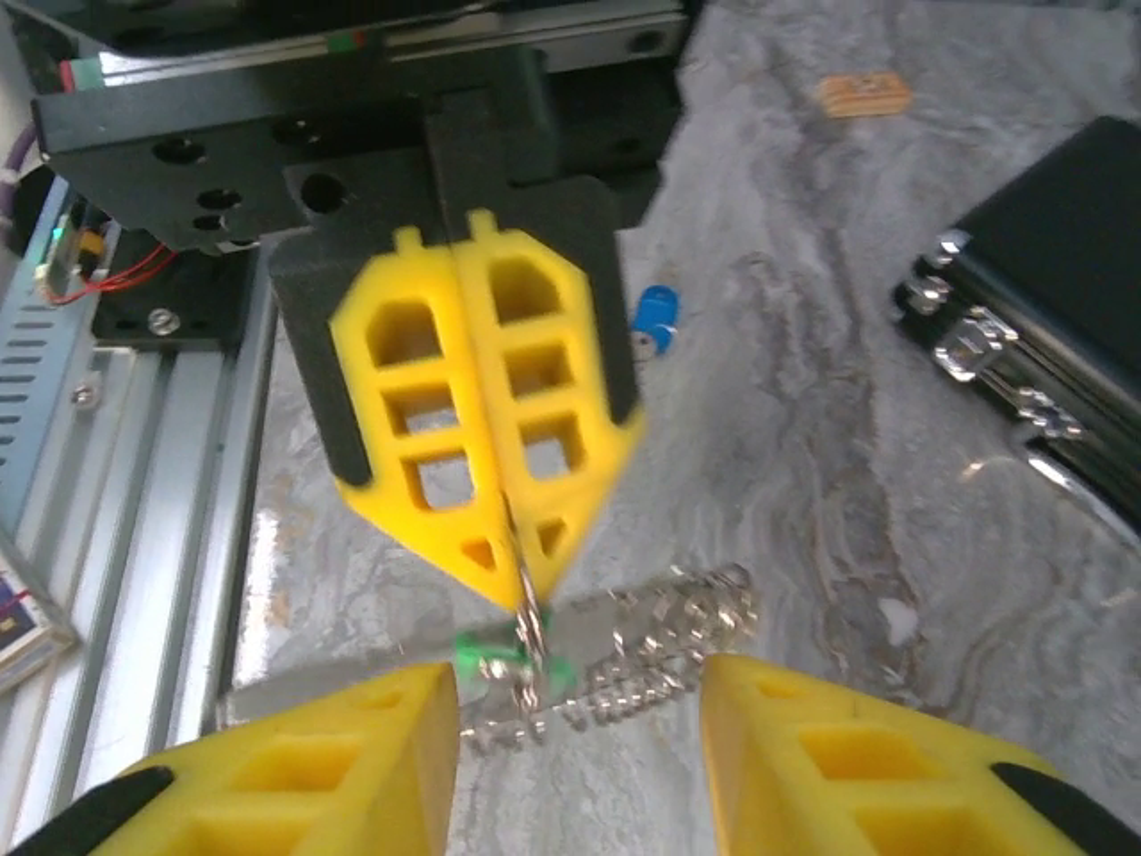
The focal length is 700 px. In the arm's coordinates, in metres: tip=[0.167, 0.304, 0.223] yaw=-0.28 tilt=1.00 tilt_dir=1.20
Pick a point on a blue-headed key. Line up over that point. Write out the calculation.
Blue-headed key: at (656, 318)
Where the gripper would land: (507, 800)
Error right in the picture ~ 0.074 m
Error up in the picture ~ 0.235 m
Picture right, in the arm's axes = (cos(yaw), sin(yaw)) = (cos(-0.28), sin(-0.28)) = (0.961, -0.276)
Picture up, in the arm's axes = (-sin(yaw), cos(yaw)) = (0.276, 0.961)
Move = error right * picture right + error up * picture up = 0.074 * (0.961, -0.276) + 0.235 * (0.276, 0.961) = (0.136, 0.205) m
Goal = tip + move = (0.167, 0.304) + (0.136, 0.205) = (0.303, 0.509) m
Length of the move = sqrt(0.136**2 + 0.205**2) = 0.246 m
Lined up already (within 0.02 m)? 0.246 >= 0.02, so no
